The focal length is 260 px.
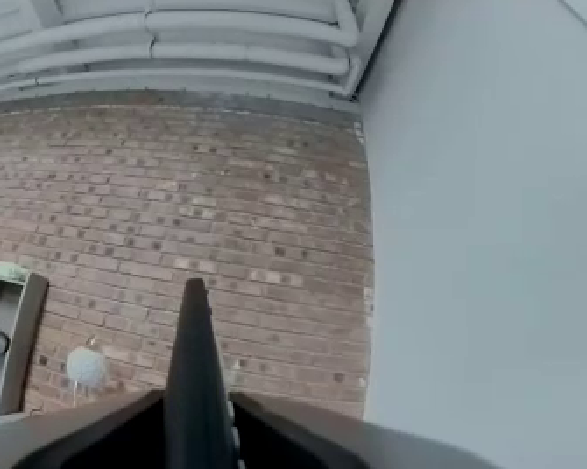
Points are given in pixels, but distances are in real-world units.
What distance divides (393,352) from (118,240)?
1193 mm

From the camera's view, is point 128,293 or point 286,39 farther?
point 286,39

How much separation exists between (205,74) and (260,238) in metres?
0.968

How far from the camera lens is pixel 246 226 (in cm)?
114.8

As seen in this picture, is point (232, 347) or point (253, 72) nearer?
point (232, 347)

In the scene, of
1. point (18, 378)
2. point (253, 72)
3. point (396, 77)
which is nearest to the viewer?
point (18, 378)

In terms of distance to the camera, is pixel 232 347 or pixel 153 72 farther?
pixel 153 72

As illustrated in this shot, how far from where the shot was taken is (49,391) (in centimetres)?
64.4

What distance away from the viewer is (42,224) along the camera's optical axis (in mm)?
890

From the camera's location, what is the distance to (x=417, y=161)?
1050 mm

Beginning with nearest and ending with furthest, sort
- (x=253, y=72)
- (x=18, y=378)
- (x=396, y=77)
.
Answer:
(x=18, y=378)
(x=396, y=77)
(x=253, y=72)

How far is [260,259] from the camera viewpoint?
1.105 metres

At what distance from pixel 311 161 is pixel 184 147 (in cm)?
63.7

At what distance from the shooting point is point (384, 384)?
3.076 ft

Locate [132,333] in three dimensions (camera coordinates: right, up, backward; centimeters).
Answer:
(-60.5, -38.8, -84.6)

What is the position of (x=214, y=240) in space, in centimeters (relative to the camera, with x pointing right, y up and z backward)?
(-32.5, -2.2, -108.7)

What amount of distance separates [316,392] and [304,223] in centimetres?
70.9

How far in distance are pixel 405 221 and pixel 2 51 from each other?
2.290m

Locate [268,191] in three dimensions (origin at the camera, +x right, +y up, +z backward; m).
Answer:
(-0.108, 0.199, -1.249)

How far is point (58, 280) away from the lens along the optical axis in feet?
2.703

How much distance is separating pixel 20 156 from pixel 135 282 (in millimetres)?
1155

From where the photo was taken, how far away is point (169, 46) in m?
1.133

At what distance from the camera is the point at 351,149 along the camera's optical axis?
149.1cm
